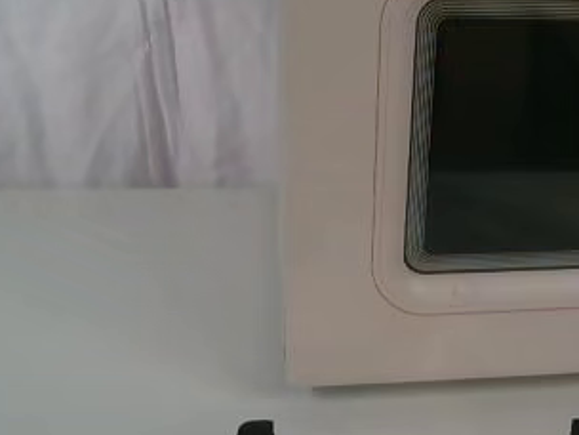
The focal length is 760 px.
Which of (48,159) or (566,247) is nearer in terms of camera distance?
(566,247)

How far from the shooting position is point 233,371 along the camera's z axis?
414 mm

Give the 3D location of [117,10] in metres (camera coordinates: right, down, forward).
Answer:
(-0.145, -0.176, 0.655)

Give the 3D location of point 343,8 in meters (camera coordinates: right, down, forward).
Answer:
(0.021, -0.081, 0.288)

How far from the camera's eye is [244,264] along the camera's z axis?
1.722 feet

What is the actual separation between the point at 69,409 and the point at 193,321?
0.09 m

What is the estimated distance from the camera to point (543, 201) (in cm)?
33.6

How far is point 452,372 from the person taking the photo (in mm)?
368

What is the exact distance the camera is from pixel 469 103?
31.3 cm

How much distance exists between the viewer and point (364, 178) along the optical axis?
1.048 ft

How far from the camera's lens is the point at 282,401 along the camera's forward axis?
387 millimetres

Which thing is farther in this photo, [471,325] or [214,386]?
[214,386]

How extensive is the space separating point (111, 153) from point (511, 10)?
48.0 cm

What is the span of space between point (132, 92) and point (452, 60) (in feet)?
1.42

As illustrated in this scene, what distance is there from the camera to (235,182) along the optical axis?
713mm

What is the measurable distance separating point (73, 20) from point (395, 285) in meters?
0.44

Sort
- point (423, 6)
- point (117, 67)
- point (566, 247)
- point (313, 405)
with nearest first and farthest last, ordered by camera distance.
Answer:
point (423, 6)
point (566, 247)
point (313, 405)
point (117, 67)

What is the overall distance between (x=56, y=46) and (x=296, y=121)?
427 millimetres

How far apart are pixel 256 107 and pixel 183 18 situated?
0.10 meters

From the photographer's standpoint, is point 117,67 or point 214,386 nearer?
point 214,386

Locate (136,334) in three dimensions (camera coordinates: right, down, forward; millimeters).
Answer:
(-87, 67, 450)

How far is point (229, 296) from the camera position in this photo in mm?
485

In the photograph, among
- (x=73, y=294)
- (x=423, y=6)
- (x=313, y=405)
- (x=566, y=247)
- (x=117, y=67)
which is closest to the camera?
(x=423, y=6)
